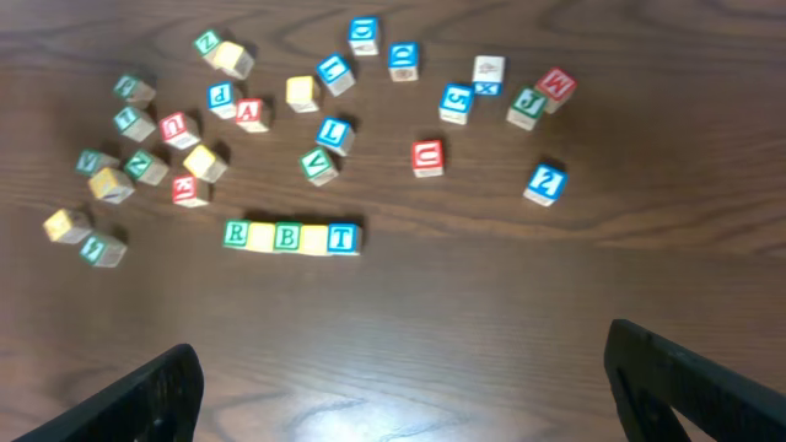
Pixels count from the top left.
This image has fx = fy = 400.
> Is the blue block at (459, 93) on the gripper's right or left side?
right
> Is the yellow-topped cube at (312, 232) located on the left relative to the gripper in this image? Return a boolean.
true
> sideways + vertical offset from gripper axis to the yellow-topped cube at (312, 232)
8.3 cm to the left, 11.8 cm down
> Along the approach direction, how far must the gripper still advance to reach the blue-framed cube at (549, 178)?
about 30.5 cm
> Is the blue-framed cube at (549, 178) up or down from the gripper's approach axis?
down
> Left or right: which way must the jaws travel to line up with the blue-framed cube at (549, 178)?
right
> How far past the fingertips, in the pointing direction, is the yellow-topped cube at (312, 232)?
about 30.8 cm
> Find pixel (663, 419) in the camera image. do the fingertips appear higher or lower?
higher
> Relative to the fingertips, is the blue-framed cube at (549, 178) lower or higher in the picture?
higher
